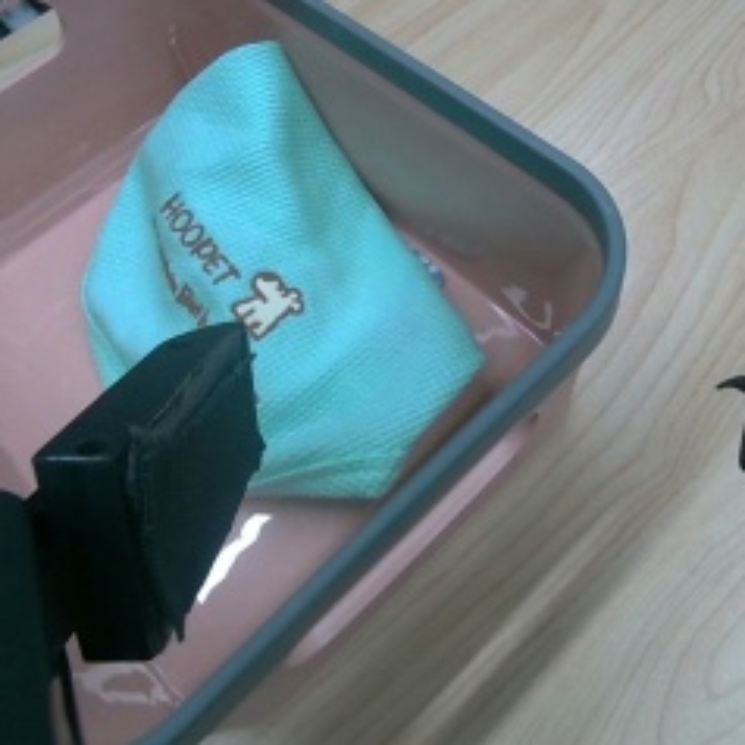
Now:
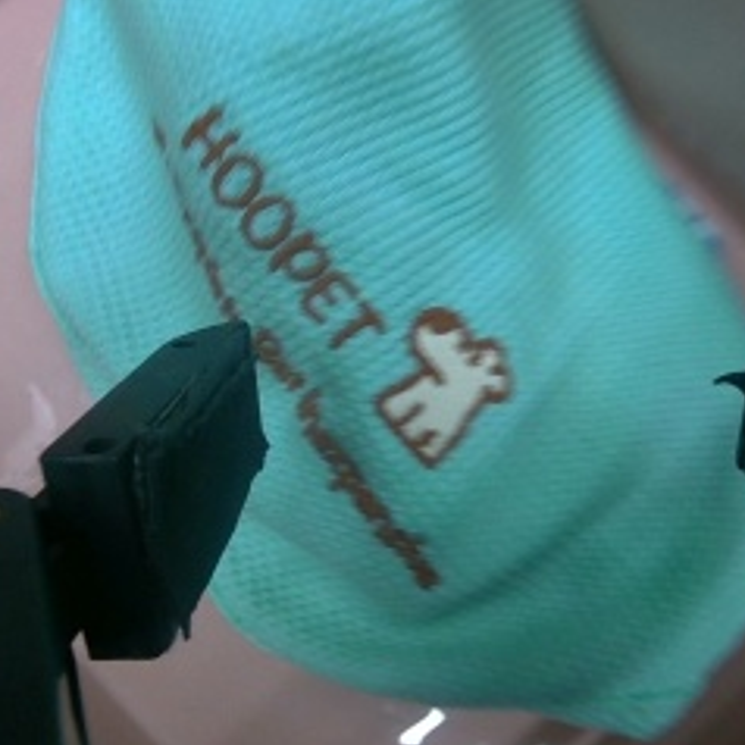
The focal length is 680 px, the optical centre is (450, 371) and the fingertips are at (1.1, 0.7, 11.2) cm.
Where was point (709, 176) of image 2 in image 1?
[436, 247]
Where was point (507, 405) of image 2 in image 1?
[301, 316]
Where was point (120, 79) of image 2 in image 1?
[138, 203]
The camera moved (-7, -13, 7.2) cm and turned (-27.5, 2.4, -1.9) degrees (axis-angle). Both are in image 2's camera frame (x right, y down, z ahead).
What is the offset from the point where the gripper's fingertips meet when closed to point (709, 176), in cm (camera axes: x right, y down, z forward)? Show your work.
Match in image 1: (436, 247)
Lens distortion: small
With the camera's turn undone = (436, 247) rotated by (27.5, -2.4, 1.9) degrees = (411, -159)
Shift in y = -159 - 176 = -335 px
Pixels from centre = -159 - 371 = -530 px
Depth = (focal length * move down - pixels from centre * move ahead) / shift = (680 * (-13) - (-530) * 7.2) / (-335) = (-8840 - (-3816)) / (-335) = -5024 / (-335) = 15.0 cm
Right of the camera = (x - centre x) * depth / focal length = (709 - 450) * 15.0 / 680 = 5.7 cm
Down from the camera = (y - centre y) * depth / focal length = (176 - 371) * 15.0 / 680 = -4.3 cm
From the fingertips = (right, down, depth) - fingertips = (5.7, -4.3, 15.0) - (1.1, 0.7, 11.2) = (4.6, -5.0, 3.8) cm
Would closing now pinch that exact spot? no
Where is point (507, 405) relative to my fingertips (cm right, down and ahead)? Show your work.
Match in image 1: (301, 316)
Lens distortion: small
With the camera's turn undone = (301, 316) rotated by (27.5, -2.4, 1.9) degrees = (249, -66)
Shift in y = -66 - 405 = -471 px
Pixels from centre = -66 - 371 = -437 px
Depth = (focal length * move down - pixels from centre * move ahead) / shift = (680 * (-13) - (-437) * 7.2) / (-471) = (-8840 - (-3146.4)) / (-471) = -5693.6 / (-471) = 12.1 cm
Right of the camera = (x - centre x) * depth / focal length = (507 - 450) * 12.1 / 680 = 1.0 cm
Down from the camera = (y - centre y) * depth / focal length = (405 - 371) * 12.1 / 680 = 0.6 cm
From the fingertips = (right, down, depth) - fingertips = (1.0, 0.6, 12.1) - (1.1, 0.7, 11.2) = (-0.1, -0.1, 0.9) cm
Would closing now pinch that exact spot? maybe
